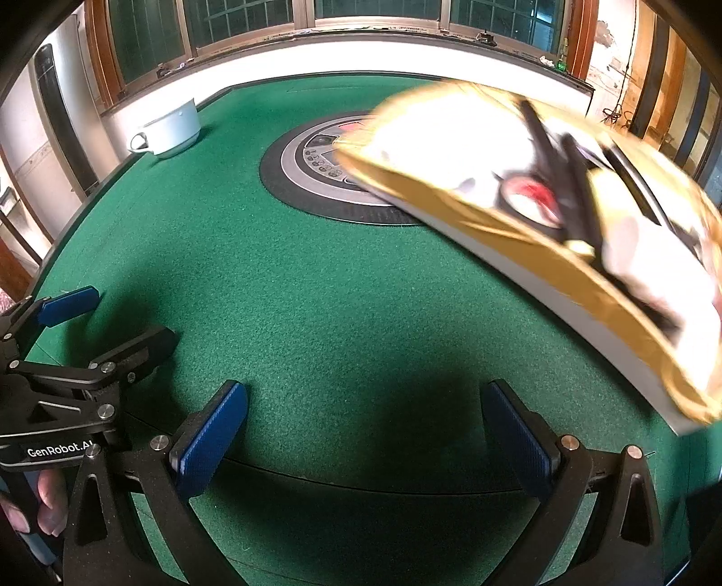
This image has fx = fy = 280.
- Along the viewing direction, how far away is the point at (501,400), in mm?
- The camera is 88 mm from the point at (501,400).
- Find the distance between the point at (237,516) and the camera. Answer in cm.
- Its depth is about 8.0 cm.
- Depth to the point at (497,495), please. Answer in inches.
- 3.3 in or so.
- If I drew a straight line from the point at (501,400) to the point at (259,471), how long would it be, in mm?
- Just about 98 mm.
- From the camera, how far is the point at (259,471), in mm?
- I'd estimate 92 mm.
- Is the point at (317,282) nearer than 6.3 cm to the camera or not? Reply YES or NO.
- NO.
